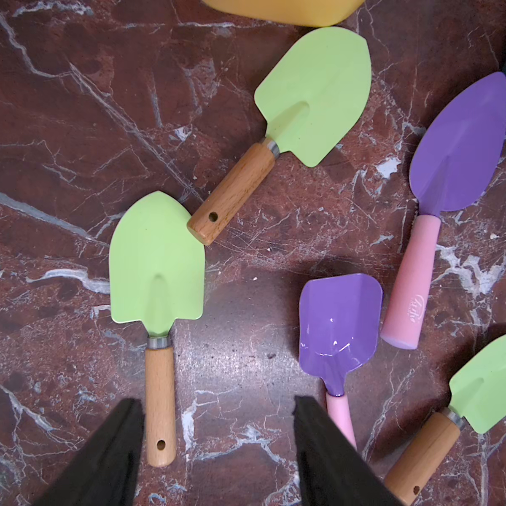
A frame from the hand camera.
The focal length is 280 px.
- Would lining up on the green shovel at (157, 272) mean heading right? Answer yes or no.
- No
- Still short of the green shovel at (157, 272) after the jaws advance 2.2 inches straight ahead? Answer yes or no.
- Yes
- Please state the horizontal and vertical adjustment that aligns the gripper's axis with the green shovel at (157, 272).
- Left 1.9 inches, down 1.1 inches
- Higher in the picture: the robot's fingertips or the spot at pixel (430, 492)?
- The robot's fingertips
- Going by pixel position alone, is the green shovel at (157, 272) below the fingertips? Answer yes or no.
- No
